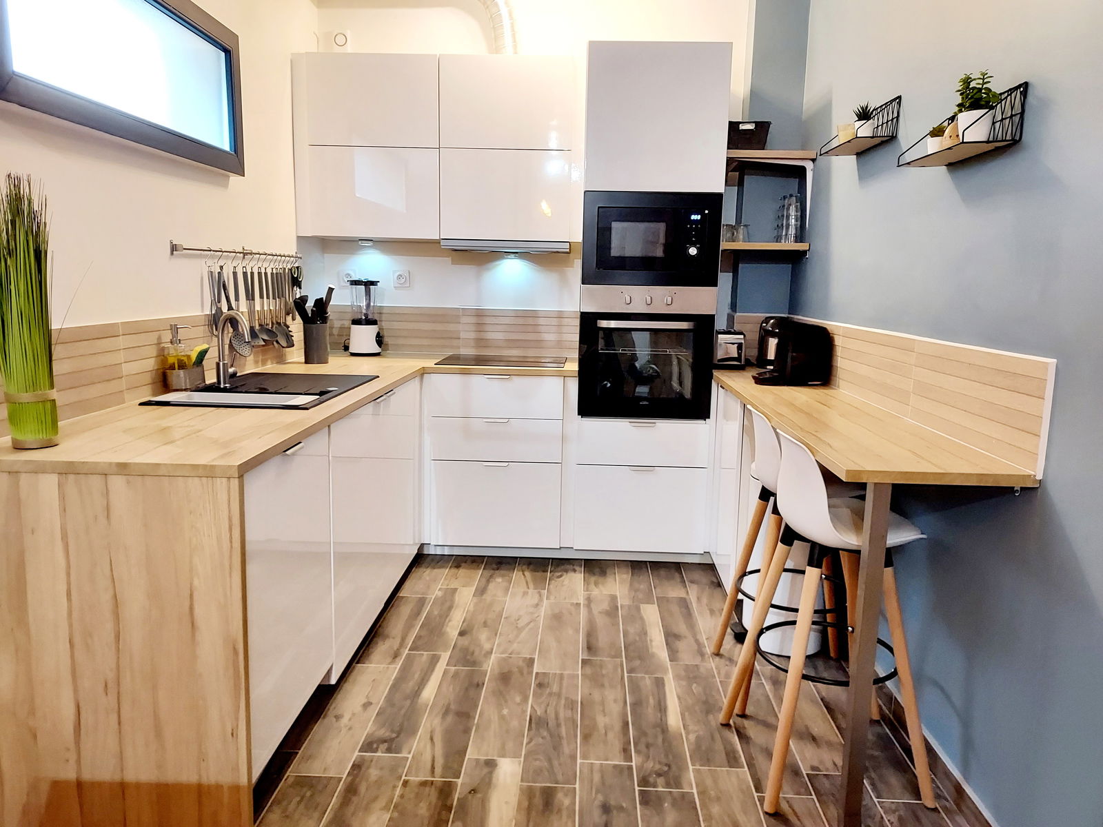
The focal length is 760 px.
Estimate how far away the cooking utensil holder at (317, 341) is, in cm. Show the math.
Edge pixels: (315, 323), (317, 364)
Physical span ≈ 18.4 cm
Apparent span = √((317 - 315)² + (364 - 323)²) = 41 px
Depth = focal length · physical span / apparent span = 760 · 18.4 / 41 = 341.1 cm
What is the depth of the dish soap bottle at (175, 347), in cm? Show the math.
Edge pixels: (175, 323), (176, 370)
Physical span ≈ 14.9 cm
Apparent span = √((176 - 175)² + (370 - 323)²) = 47 px
Depth = focal length · physical span / apparent span = 760 · 14.9 / 47 = 240.9 cm
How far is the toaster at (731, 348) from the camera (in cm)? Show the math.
Edge pixels: (729, 329), (729, 367)
Physical span ≈ 18.1 cm
Apparent span = 367 - 329 = 38 px
Depth = focal length · physical span / apparent span = 760 · 18.1 / 38 = 362.0 cm
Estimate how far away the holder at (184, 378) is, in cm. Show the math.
Edge pixels: (164, 381), (205, 376)
Physical span ≈ 13.3 cm
Apparent span = √((205 - 164)² + (381 - 376)²) = 41 px
Depth = focal length · physical span / apparent span = 760 · 13.3 / 41 = 246.5 cm
